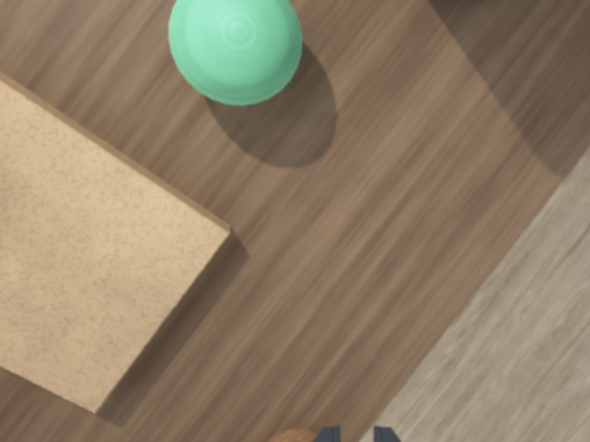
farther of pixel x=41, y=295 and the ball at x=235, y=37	pixel x=41, y=295
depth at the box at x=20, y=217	24.7cm
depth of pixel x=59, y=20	25.1cm
